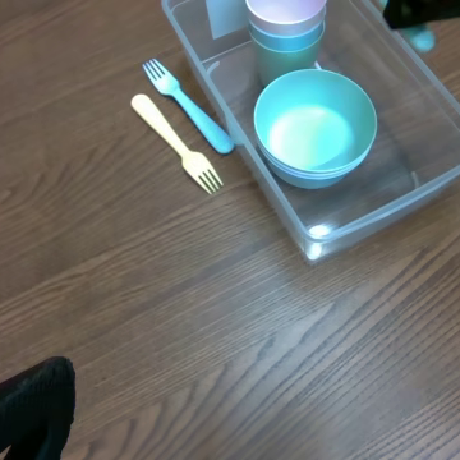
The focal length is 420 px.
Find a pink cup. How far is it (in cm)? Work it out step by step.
Position in the image: (290, 18)
Endpoints: (249, 17), (323, 17)
Size in the image = 323 - 249 = 74 px
Physical size: about 6.9 cm
Distance = focal length * physical size / size in the image = 420 * 6.9 / 74 = 39.2 cm
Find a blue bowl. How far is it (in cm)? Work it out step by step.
Position in the image: (275, 42)
Endpoints: (252, 37), (321, 36)
Size in the image = sqrt((321 - 252)^2 + (37 - 36)^2) = 69 px
Physical size: about 6.8 cm
Distance = focal length * physical size / size in the image = 420 * 6.8 / 69 = 41.4 cm
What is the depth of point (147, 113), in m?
0.481
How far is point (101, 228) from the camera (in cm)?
43.6
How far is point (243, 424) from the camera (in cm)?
36.6
